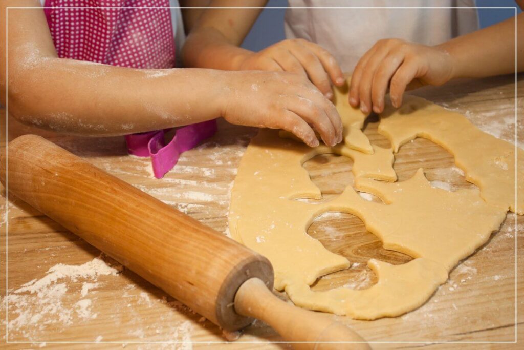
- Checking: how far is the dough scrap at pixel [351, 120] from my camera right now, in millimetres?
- ~764mm
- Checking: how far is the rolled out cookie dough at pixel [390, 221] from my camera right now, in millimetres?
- ~638mm
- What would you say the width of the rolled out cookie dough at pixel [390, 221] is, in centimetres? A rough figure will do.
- ~22cm
